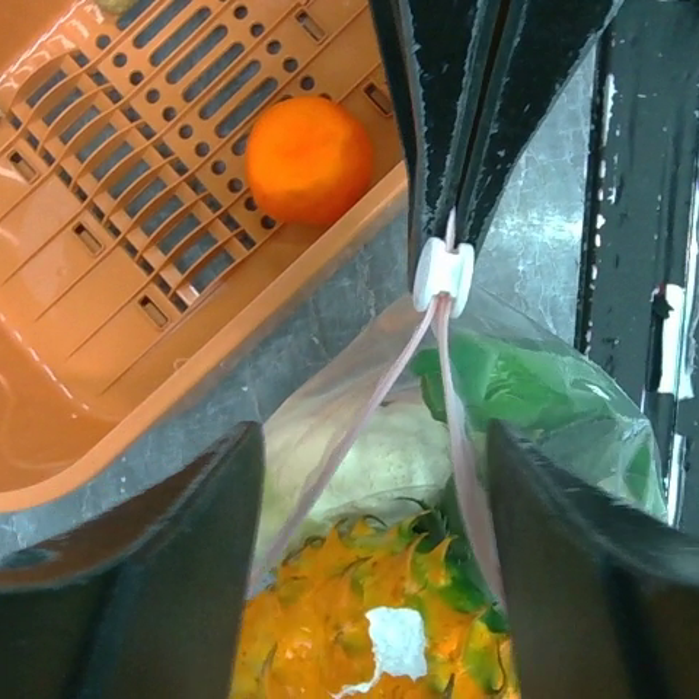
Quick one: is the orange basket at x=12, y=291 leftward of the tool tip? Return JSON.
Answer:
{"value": true}
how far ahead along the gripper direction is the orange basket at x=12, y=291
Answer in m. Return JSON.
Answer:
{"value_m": 0.205}
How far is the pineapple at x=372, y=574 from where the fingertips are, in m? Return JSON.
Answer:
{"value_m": 0.057}
